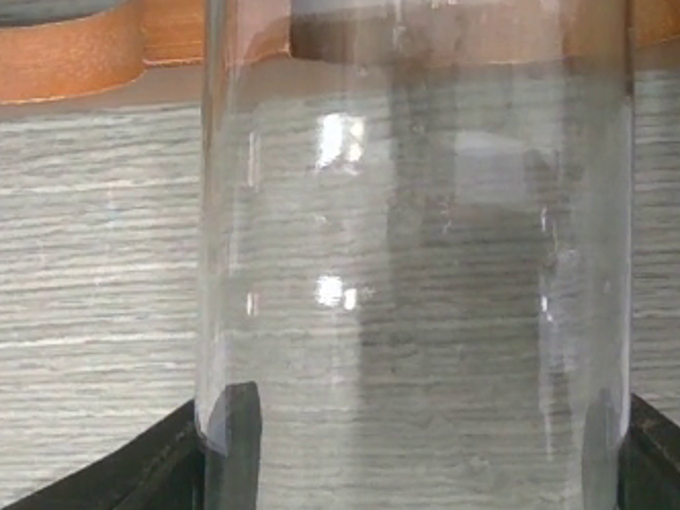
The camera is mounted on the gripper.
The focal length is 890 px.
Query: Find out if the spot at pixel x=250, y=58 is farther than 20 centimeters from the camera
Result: No.
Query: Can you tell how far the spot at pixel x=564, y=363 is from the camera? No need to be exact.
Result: Roughly 11 centimeters.
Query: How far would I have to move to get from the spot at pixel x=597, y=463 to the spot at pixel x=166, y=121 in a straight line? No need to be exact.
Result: Roughly 13 centimeters.
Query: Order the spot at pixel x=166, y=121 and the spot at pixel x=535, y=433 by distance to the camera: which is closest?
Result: The spot at pixel x=535, y=433.
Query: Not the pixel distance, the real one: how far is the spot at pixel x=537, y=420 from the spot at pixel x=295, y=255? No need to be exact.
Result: Roughly 4 centimeters.
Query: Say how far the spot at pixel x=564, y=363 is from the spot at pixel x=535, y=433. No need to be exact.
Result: Roughly 1 centimeter.
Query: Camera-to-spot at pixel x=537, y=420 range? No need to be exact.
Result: Roughly 11 centimeters.
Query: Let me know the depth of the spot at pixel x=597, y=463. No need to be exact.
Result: Roughly 11 centimeters.
